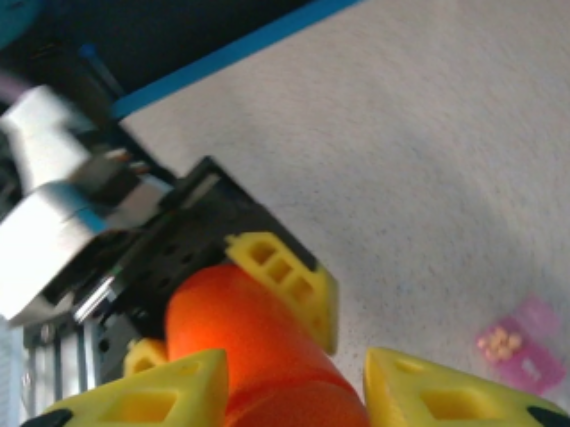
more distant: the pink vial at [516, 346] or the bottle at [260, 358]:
pink vial
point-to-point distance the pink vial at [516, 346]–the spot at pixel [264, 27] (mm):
624
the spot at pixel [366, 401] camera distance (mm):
90
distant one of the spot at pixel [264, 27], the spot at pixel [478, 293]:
spot at pixel [264, 27]
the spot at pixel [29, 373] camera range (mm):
426
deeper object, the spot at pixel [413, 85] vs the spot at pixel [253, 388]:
spot at pixel [413, 85]
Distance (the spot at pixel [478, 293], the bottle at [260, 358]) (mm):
305
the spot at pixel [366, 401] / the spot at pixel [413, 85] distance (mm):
492
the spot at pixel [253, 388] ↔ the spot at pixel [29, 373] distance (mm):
450
